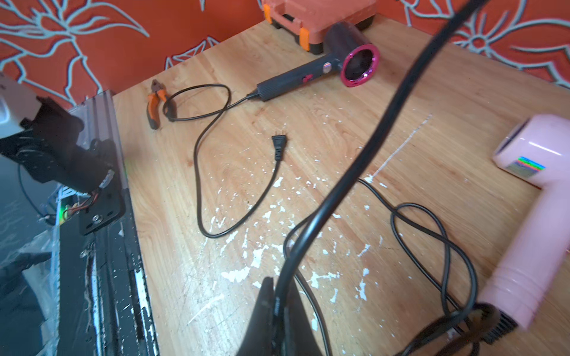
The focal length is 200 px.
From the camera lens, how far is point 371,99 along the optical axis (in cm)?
38.7

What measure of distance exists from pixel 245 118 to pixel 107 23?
0.42 m

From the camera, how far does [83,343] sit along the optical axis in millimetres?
252

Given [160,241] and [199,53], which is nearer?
[160,241]

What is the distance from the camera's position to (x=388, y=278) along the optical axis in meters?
0.24

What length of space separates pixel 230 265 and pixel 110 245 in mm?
208

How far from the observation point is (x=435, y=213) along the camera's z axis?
26.6 cm

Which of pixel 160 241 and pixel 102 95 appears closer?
pixel 160 241

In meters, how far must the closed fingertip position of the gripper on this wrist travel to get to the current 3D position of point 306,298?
0.17

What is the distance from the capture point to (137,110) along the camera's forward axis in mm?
487

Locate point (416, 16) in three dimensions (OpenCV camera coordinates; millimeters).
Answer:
(343, -364, 495)

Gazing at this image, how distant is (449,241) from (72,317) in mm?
500

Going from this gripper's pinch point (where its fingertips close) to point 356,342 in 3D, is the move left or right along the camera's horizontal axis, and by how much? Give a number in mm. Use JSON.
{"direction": "right", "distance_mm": 83}

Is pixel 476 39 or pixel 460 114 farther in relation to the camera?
pixel 476 39

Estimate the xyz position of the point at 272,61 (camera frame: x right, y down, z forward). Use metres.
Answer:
(-0.015, -0.264, 0.503)

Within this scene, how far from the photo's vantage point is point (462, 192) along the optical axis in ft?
0.90

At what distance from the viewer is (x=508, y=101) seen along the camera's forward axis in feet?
1.10

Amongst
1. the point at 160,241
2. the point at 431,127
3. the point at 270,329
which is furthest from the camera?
the point at 431,127

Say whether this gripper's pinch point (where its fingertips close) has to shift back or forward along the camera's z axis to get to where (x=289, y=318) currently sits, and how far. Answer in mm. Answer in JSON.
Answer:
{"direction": "back", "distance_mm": 27}

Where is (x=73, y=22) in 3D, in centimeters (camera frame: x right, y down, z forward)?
(-46.5, -31.8, 44.9)

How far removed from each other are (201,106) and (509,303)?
21.40 inches

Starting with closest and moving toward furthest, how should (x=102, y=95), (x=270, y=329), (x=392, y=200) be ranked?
(x=270, y=329) → (x=392, y=200) → (x=102, y=95)

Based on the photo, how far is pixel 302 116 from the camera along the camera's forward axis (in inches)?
15.51

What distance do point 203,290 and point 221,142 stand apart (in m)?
0.24

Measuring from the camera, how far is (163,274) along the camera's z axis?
0.923ft

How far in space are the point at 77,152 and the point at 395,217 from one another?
501 millimetres

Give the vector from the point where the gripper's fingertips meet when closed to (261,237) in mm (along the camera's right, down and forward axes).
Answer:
(-25, 35, 192)
